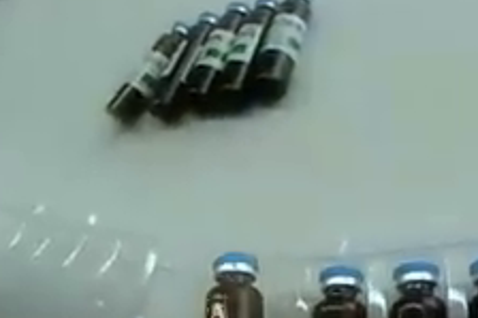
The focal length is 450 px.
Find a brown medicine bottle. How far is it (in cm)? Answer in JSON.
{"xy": [135, 94], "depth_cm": 24.1}
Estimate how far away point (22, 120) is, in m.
0.312
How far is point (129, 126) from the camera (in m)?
0.249
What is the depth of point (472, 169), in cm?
15.1
